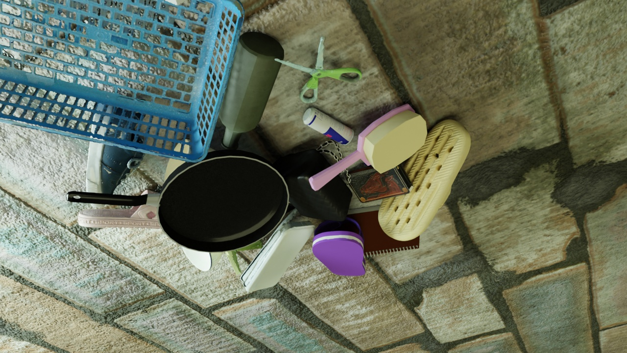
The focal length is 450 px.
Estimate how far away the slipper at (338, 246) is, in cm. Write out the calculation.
Edge pixels: (348, 217), (348, 276)
Actual size across the line of sight ≈ 12.9 cm
Size in pixels = 276 - 217 = 59 px
Distance from the camera = focal length * actual size / size in pixels = 450 * 12.9 / 59 = 98.4 cm
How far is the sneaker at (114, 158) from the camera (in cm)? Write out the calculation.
Edge pixels: (121, 107), (111, 194)
Actual size across the line of sight ≈ 15.1 cm
Size in pixels = sqrt((121 - 111)^2 + (194 - 107)^2) = 88 px
Distance from the camera = focal length * actual size / size in pixels = 450 * 15.1 / 88 = 77.2 cm
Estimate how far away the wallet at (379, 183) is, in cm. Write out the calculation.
Edge pixels: (350, 187), (407, 176)
Actual size across the line of sight ≈ 11.2 cm
Size in pixels = sqrt((407 - 350)^2 + (187 - 176)^2) = 58 px
Distance from the camera = focal length * actual size / size in pixels = 450 * 11.2 / 58 = 86.9 cm
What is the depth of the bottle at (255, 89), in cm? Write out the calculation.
Edge pixels: (266, 34), (228, 148)
Actual size across the line of sight ≈ 19.3 cm
Size in pixels = sqrt((266 - 228)^2 + (148 - 34)^2) = 120 px
Distance from the camera = focal length * actual size / size in pixels = 450 * 19.3 / 120 = 72.4 cm
